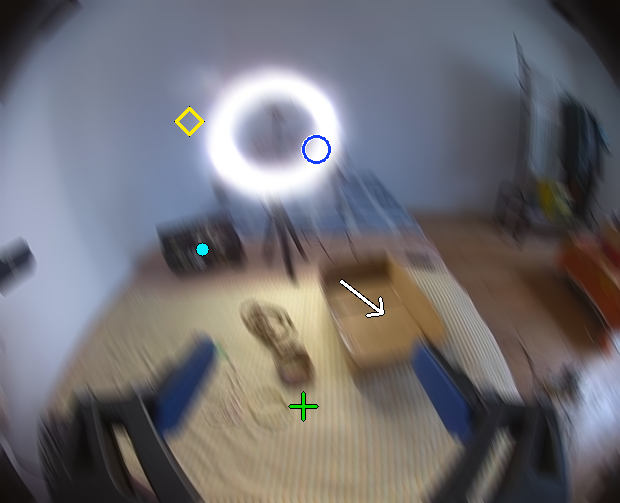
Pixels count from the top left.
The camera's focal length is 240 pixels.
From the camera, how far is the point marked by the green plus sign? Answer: 12.3 in, roughly.
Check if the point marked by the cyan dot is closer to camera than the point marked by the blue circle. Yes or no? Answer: no
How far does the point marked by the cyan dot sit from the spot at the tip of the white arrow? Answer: 19.1 in
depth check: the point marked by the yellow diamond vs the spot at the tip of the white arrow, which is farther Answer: The point marked by the yellow diamond is further away.
